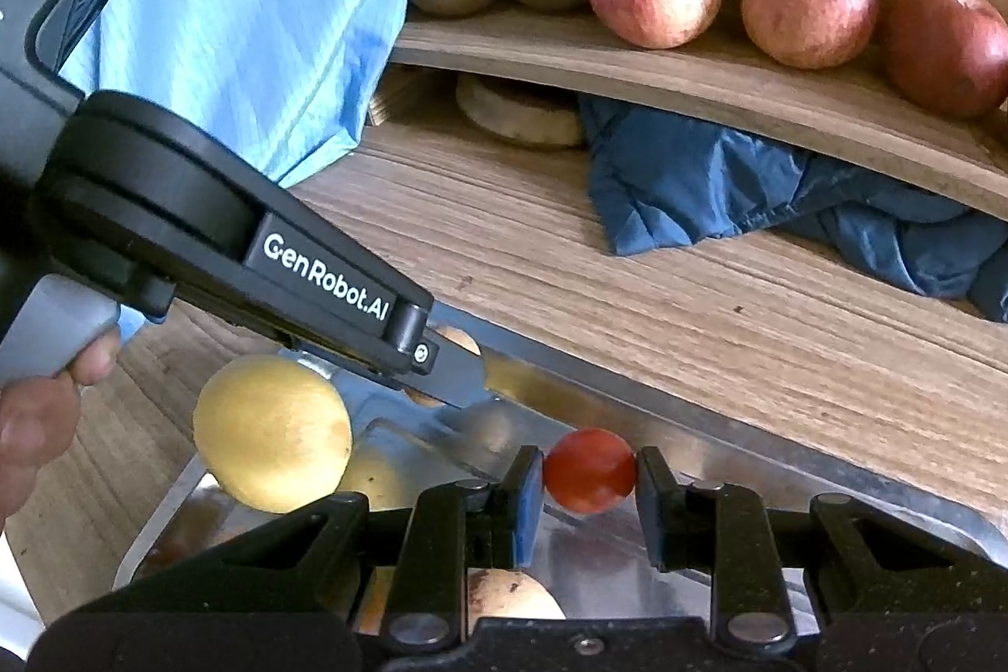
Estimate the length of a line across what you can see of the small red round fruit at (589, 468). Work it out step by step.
True size ~ 2.2 cm
Opposite edges: (589, 428), (589, 514)
Apparent size = 514 - 428 = 86 px
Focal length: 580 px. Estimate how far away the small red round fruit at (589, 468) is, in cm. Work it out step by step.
Distance = focal length * true size / apparent size = 580 * 2.2 / 86 = 14.8 cm
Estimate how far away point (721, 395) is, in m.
0.220
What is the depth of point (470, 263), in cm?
27.5
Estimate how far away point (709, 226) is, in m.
0.262
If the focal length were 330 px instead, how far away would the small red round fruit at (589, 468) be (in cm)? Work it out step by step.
Distance = focal length * true size / apparent size = 330 * 2.2 / 86 = 8.4 cm
